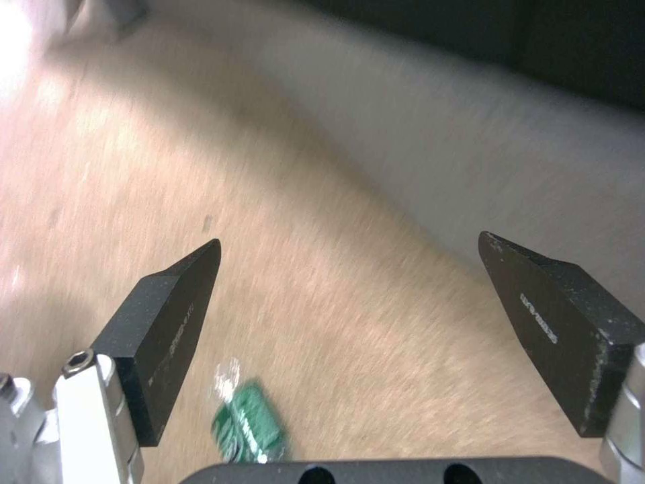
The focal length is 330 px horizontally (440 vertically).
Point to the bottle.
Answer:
(249, 430)

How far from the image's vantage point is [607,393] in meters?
0.078
